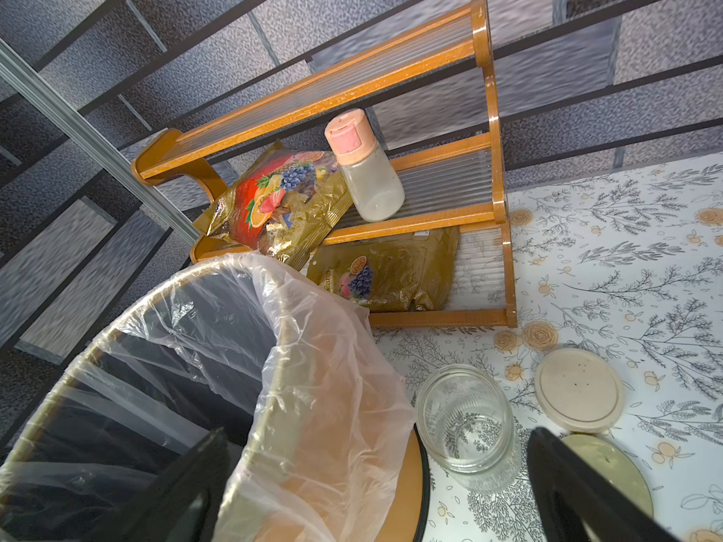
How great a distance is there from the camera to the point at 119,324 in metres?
0.268

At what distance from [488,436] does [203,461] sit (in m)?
0.333

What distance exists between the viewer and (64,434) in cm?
23.7

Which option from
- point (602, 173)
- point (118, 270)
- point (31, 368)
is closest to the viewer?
point (602, 173)

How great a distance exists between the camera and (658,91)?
1.358 feet

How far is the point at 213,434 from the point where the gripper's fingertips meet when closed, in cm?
5.0

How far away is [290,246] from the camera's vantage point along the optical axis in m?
0.377

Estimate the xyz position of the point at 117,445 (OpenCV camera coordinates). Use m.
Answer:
(-0.204, 0.136, 0.261)

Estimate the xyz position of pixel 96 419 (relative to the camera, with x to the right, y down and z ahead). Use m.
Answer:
(-0.214, 0.112, 0.254)

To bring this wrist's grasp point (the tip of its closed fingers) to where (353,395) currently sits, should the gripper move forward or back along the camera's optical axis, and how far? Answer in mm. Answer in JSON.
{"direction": "forward", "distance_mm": 74}

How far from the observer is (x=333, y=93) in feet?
1.008

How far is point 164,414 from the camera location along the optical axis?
0.289 m

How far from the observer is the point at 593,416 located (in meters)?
0.289

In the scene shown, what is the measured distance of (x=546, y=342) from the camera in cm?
36.3

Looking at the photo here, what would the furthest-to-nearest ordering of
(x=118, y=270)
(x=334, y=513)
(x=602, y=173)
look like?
(x=118, y=270)
(x=602, y=173)
(x=334, y=513)

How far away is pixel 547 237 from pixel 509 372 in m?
0.210

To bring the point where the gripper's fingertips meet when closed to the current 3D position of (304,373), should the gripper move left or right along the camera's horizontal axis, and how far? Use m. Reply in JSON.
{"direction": "left", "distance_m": 0.035}

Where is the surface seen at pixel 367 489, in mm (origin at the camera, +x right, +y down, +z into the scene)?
(4, 121, 179)

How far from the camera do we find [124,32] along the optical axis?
0.532m

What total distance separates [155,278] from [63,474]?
68.7 centimetres

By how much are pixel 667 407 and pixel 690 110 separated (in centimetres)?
41.0

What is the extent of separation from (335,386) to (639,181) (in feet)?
1.785

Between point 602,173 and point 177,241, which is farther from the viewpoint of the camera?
point 177,241

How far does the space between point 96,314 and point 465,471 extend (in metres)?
0.819

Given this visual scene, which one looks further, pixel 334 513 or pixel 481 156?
pixel 481 156

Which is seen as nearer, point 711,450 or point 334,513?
point 334,513

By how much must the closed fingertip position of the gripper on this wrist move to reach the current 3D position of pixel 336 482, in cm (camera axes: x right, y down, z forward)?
(-1.7, 5.0, 6.0)
